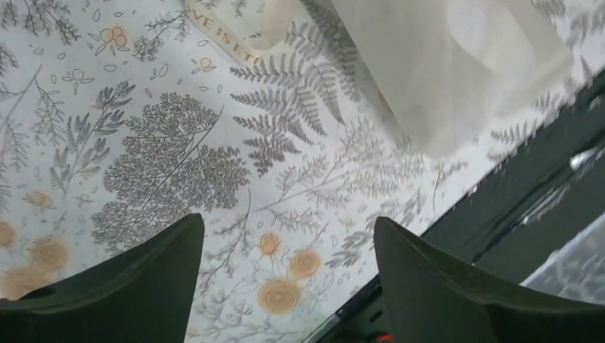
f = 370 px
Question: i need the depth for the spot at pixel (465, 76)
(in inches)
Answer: That's 9.0in.

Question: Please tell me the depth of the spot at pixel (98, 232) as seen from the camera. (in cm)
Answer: 30.5cm, roughly.

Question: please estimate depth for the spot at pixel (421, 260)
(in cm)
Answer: About 9.7cm from the camera.

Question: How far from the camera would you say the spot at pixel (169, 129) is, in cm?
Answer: Approximately 28.8cm.

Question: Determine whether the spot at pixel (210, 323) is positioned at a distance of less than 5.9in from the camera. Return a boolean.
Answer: false

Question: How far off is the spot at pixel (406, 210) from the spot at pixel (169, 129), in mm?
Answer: Approximately 217mm.

